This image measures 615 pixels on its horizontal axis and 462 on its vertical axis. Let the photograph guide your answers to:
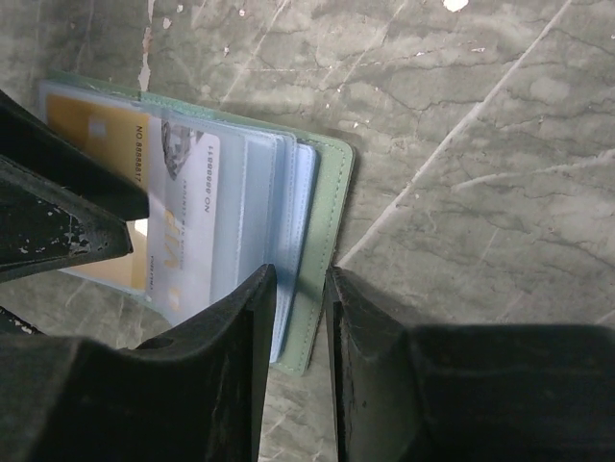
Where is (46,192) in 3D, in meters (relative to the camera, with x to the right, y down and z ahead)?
(-0.084, -0.011, 0.117)

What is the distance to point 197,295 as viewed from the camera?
0.555 feet

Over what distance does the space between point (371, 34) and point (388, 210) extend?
0.060 meters

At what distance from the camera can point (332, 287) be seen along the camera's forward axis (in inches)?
4.77

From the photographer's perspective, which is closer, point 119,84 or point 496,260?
point 496,260

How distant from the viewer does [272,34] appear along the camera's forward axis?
0.139 metres

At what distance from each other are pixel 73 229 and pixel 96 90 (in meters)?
0.083

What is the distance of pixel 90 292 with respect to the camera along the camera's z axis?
0.211 metres

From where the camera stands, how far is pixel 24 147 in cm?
15.2

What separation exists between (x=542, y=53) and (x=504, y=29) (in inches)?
0.53

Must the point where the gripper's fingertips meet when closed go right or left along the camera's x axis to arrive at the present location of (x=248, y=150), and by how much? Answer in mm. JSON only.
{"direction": "left", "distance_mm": 22}

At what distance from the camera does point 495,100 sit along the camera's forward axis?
0.118 meters

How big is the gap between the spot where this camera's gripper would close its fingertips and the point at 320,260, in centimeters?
0.7

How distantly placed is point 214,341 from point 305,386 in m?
0.106

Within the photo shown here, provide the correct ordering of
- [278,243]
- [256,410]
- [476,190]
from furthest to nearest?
[278,243]
[476,190]
[256,410]

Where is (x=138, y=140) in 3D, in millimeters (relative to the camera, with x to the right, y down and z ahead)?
(-76, -38, 161)

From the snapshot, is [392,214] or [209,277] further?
[209,277]

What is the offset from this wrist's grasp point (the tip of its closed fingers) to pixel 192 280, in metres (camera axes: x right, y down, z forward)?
(-0.051, 0.006, 0.019)

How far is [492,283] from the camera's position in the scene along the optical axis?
131 mm

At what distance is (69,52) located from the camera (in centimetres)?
17.6

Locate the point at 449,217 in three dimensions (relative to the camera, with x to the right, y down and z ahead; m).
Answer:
(0.047, -0.004, 0.131)

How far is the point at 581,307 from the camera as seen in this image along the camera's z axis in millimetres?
122

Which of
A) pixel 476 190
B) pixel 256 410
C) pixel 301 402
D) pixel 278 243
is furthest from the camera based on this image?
pixel 301 402

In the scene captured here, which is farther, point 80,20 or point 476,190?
point 80,20

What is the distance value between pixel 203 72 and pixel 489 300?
0.140 meters

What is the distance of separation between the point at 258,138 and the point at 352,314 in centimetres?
7.6

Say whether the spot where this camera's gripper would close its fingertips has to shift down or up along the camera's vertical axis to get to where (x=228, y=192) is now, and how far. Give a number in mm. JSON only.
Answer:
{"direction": "up", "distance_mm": 31}
